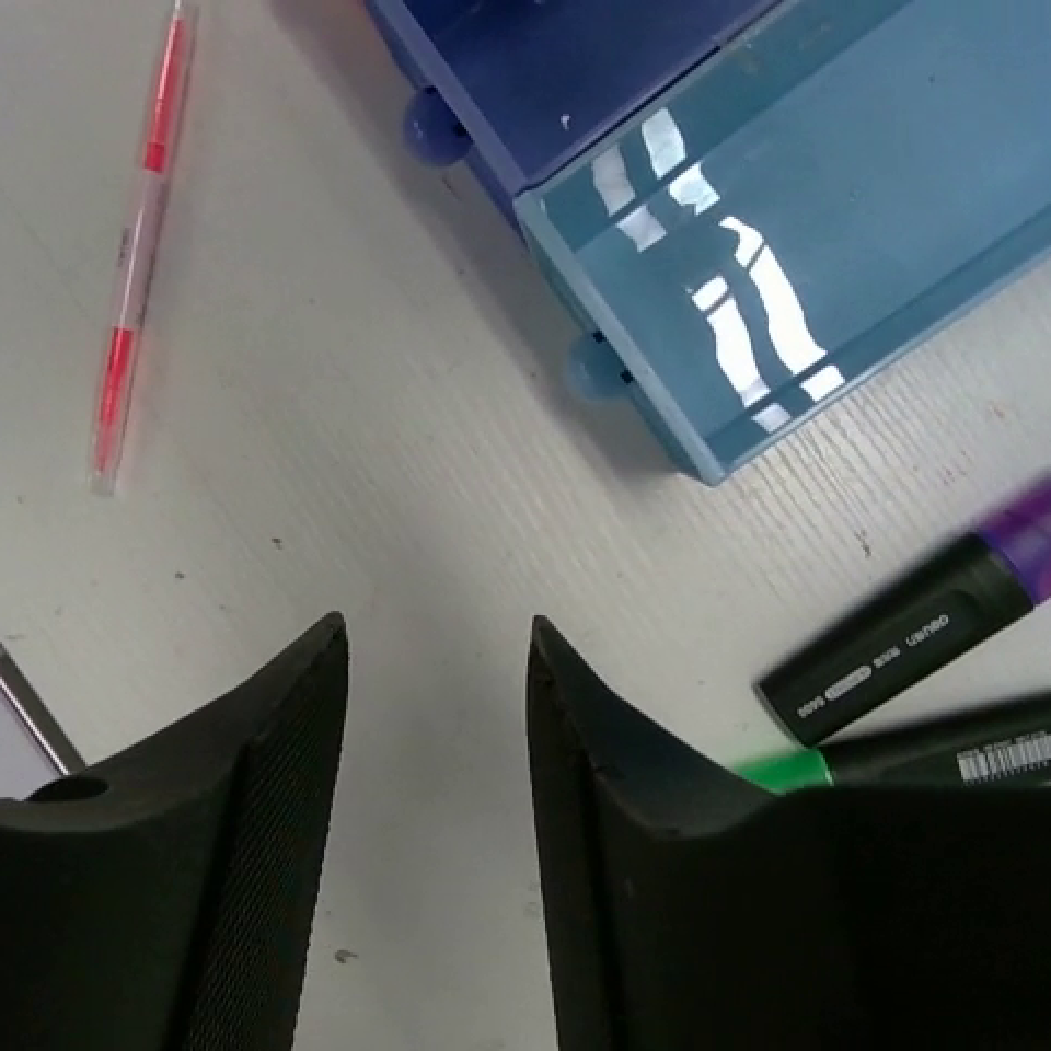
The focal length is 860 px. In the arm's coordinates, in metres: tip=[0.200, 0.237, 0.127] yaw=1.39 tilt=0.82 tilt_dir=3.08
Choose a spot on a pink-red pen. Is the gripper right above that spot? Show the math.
Pink-red pen: pixel (176, 55)
Spot straight below the gripper: (499, 566)
Gap right in the picture ~ -0.100 m
Gap up in the picture ~ 0.156 m
Picture right, in the arm's axes = (cos(yaw), sin(yaw)) = (cos(1.39), sin(1.39)) = (0.180, 0.984)
Picture up, in the arm's axes = (-sin(yaw), cos(yaw)) = (-0.984, 0.180)
Move = gap right * picture right + gap up * picture up = -0.100 * (0.180, 0.984) + 0.156 * (-0.984, 0.180) = (-0.172, -0.070) m
Target = tip + move = (0.200, 0.237) + (-0.172, -0.070) = (0.028, 0.167) m
Length of the move = sqrt((-0.172)**2 + (-0.070)**2) = 0.186 m
Lined up (within 0.02 m)? 0.186 >= 0.02, so no
